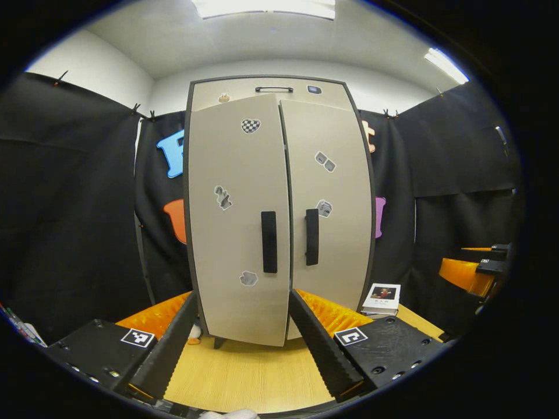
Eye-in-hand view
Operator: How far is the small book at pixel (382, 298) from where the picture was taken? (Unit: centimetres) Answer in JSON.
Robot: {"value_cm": 62.6}
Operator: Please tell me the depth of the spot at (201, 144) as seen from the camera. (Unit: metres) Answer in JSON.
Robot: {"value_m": 0.392}
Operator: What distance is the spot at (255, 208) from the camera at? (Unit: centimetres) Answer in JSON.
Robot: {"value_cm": 36.8}
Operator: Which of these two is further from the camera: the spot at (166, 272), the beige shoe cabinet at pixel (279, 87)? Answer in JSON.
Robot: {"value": "spot at (166, 272)"}
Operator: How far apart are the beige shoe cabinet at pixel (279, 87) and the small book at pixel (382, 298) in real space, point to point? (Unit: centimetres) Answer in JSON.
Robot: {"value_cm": 96.5}
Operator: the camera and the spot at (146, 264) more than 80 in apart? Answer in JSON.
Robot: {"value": false}
